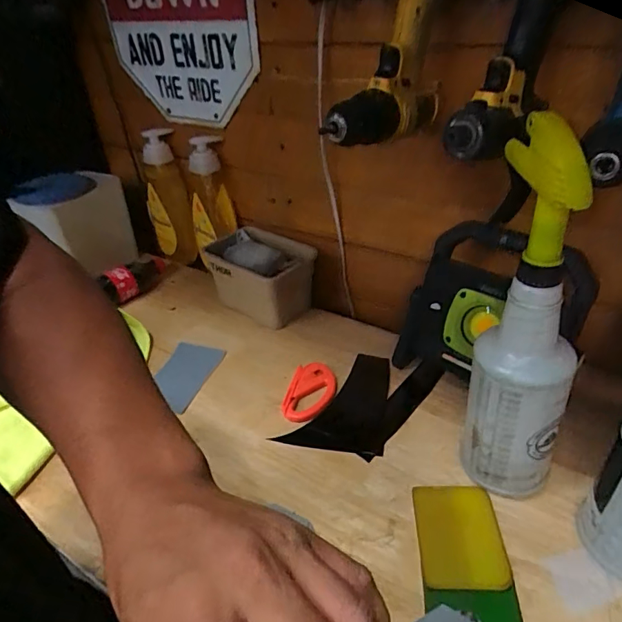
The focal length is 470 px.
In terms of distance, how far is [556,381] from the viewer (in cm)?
38.5

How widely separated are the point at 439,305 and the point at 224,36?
0.49 m

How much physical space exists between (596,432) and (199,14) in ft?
2.72

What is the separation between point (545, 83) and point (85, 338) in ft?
1.56

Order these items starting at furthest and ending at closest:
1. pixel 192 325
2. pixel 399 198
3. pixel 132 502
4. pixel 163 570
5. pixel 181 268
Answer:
pixel 181 268
pixel 192 325
pixel 399 198
pixel 132 502
pixel 163 570

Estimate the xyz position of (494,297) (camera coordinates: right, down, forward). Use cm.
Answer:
(20.4, -1.5, 52.7)

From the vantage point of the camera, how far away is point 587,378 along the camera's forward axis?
59.3cm

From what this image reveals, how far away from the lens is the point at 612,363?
1.880ft

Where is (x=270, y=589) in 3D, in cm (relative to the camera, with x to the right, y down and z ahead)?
(-1.5, 10.2, 17.2)

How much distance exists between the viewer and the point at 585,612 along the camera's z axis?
1.275 ft

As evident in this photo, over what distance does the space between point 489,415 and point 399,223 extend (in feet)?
1.09

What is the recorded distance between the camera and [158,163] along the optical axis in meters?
0.84

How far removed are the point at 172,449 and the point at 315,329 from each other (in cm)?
48.1

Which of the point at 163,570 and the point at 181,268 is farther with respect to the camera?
the point at 181,268

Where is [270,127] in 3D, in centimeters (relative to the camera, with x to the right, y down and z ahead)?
(-6.2, -28.3, 72.9)

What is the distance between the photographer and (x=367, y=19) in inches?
20.78

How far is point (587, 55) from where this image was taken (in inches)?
17.53

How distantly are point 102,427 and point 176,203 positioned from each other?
65.9 centimetres

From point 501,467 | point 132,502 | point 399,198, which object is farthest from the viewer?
point 399,198

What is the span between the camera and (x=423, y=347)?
0.61 meters

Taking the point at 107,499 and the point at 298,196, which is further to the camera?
the point at 298,196

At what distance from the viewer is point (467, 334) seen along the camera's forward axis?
56.9 cm

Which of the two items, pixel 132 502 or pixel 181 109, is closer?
pixel 132 502
